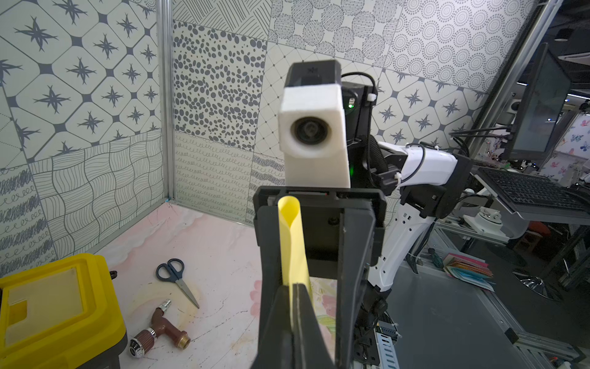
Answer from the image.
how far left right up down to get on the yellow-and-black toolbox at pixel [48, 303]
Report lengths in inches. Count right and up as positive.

(-13.8, -7.7)

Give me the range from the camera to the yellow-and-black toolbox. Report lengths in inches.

11.7

